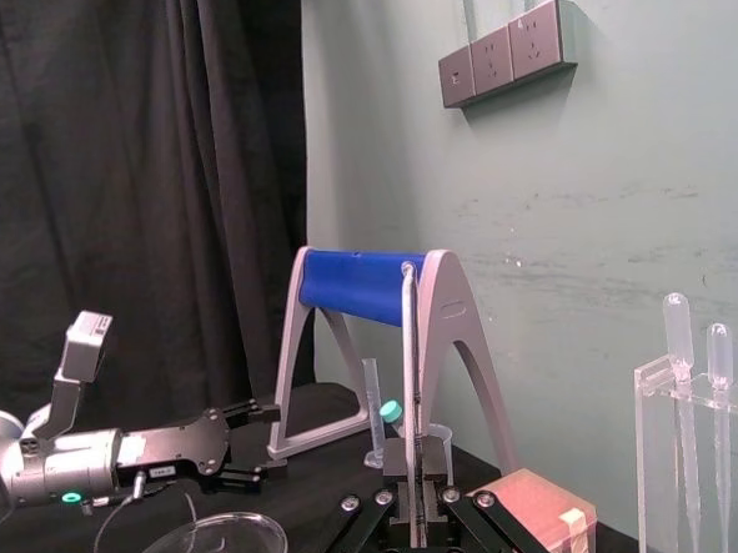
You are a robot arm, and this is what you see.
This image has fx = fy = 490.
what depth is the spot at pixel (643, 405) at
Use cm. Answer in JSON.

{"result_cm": 32.8}

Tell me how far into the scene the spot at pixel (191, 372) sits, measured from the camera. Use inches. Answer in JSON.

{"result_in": 48.5}

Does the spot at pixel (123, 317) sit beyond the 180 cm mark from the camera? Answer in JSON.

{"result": false}

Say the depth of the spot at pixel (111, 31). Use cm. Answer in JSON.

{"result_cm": 115.2}

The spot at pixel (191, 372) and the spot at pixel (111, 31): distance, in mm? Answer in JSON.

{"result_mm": 829}

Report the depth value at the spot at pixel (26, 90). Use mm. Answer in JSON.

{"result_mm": 1107}

